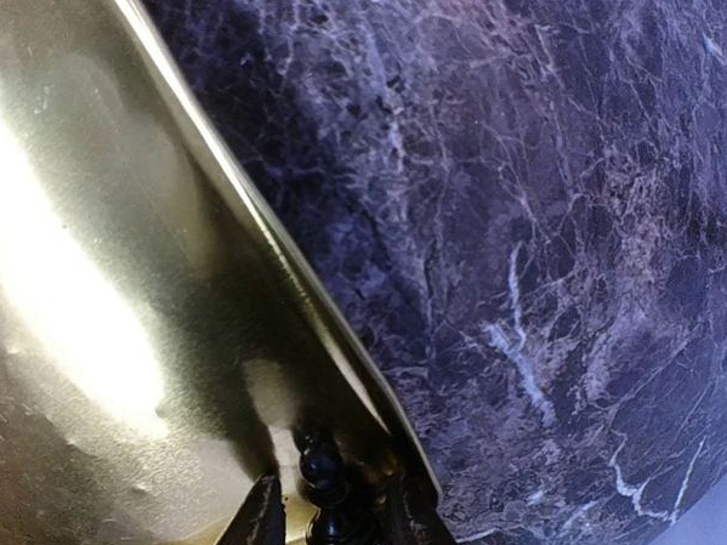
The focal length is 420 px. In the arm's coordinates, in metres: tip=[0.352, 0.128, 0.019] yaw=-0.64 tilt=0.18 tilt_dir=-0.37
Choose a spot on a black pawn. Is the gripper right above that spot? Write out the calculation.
Black pawn: at (342, 532)
Going straight down, the gripper lands at: (335, 492)
Gap right in the image ~ 0.000 m
Gap up in the image ~ -0.007 m
Image right, in the arm's axes = (cos(yaw), sin(yaw)) = (cos(-0.64), sin(-0.64)) = (0.802, -0.597)
Image up, in the arm's axes = (-sin(yaw), cos(yaw)) = (0.597, 0.802)
Move = gap right * image right + gap up * image up = 0.000 * (0.802, -0.597) + (-0.007) * (0.597, 0.802) = (-0.004, -0.006) m
Goal = tip + move = (0.352, 0.128) + (-0.004, -0.006) = (0.348, 0.122) m
Length of the move = sqrt((-0.004)**2 + (-0.006)**2) = 0.007 m
Lined up (within 0.02 m)? 0.007 < 0.02, so yes
